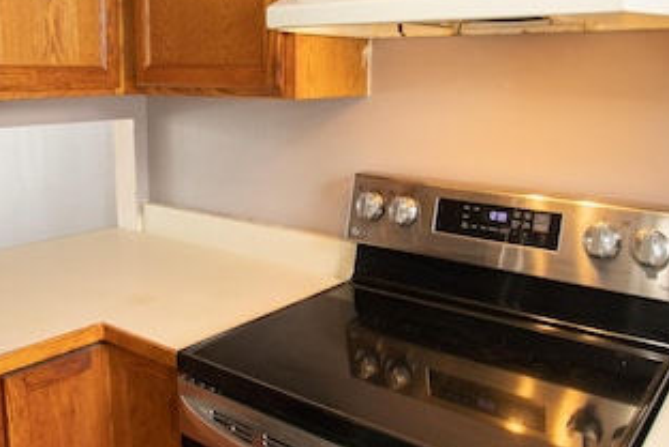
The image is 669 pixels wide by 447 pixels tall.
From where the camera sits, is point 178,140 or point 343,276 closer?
point 343,276

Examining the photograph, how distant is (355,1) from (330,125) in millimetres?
605

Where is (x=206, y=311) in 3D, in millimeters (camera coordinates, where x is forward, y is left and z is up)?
(1552, 289, -193)

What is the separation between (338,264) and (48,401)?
0.76m

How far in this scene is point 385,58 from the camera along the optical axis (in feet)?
5.51

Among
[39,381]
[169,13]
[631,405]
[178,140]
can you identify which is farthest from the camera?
[178,140]

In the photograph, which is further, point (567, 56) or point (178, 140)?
point (178, 140)

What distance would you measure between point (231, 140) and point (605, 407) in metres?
1.28

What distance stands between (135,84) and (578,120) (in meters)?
1.13

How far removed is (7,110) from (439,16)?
1.32 meters

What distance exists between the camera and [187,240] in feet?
7.09

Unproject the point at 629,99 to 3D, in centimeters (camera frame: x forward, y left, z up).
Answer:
(137, -57, 24)

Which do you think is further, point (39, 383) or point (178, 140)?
point (178, 140)

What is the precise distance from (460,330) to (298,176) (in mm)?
671

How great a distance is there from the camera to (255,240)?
1.98 meters

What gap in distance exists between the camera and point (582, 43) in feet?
4.59

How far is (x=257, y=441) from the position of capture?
1201mm

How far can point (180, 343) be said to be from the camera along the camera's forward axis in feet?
4.50

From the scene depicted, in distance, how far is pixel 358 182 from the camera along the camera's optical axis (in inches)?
66.5

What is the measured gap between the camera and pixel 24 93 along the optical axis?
5.37 ft

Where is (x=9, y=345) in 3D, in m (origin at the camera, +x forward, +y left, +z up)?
(1.36, 0.64, -0.24)

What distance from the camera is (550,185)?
4.87 feet

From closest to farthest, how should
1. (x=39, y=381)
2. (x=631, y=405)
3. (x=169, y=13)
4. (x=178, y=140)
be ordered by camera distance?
1. (x=631, y=405)
2. (x=39, y=381)
3. (x=169, y=13)
4. (x=178, y=140)
